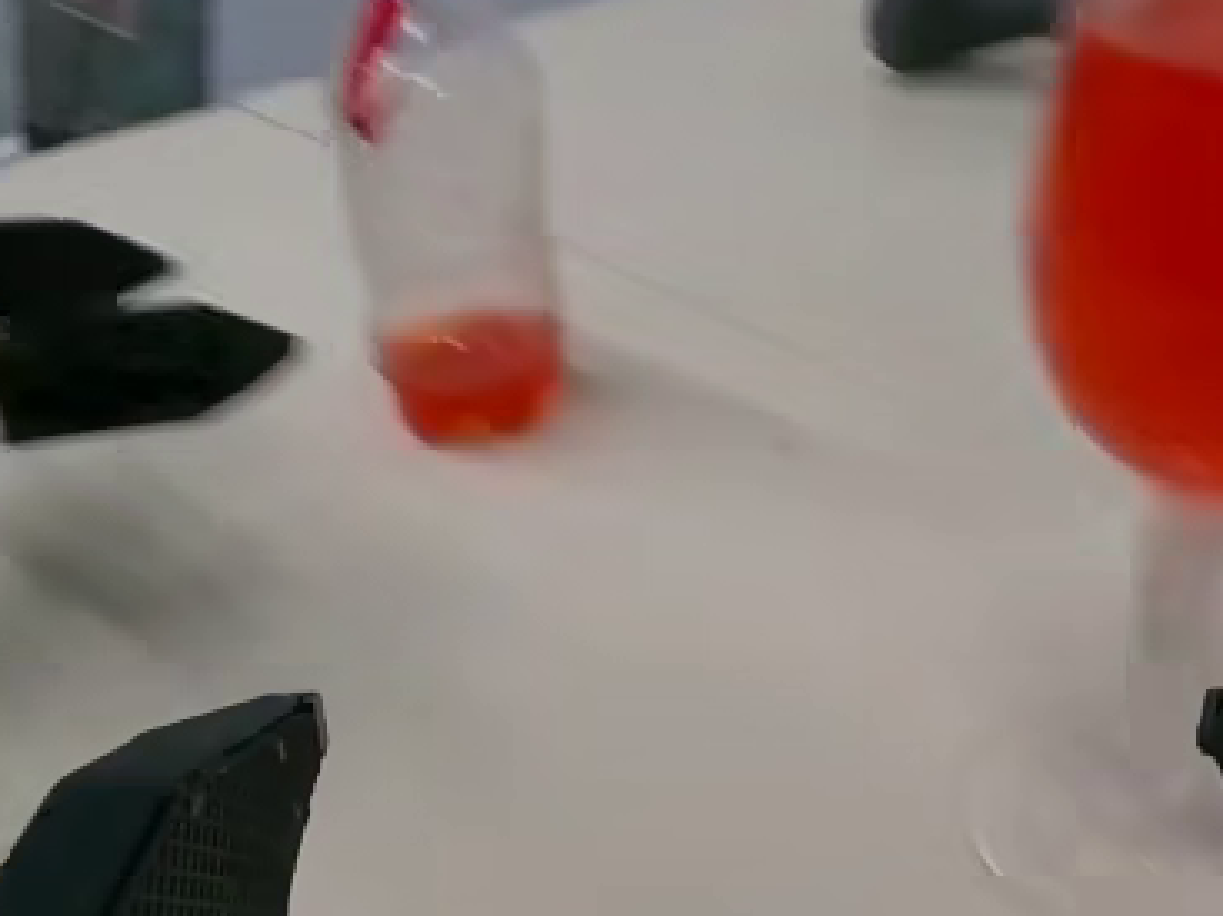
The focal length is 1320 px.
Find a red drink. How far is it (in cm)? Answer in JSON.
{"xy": [474, 374], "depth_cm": 38.0}
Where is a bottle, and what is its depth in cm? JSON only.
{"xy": [438, 124], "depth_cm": 33.6}
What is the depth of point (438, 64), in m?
0.330
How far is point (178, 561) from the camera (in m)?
0.352
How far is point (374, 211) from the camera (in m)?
0.360
